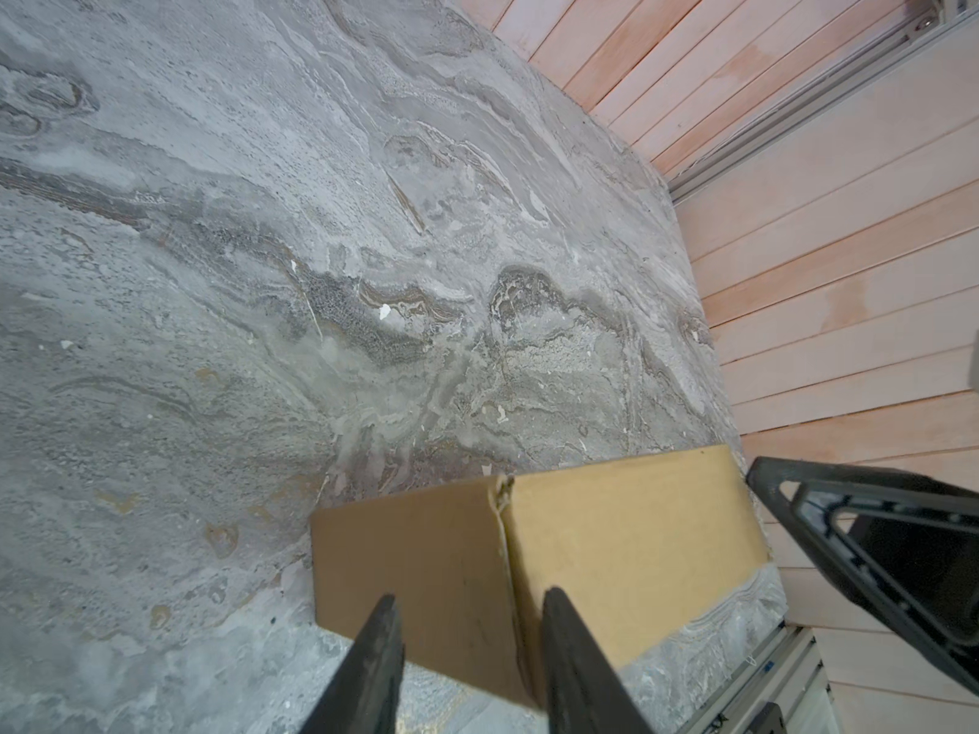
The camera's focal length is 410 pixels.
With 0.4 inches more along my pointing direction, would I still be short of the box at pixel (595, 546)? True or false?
true
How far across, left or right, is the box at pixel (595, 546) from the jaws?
right 1.5 inches
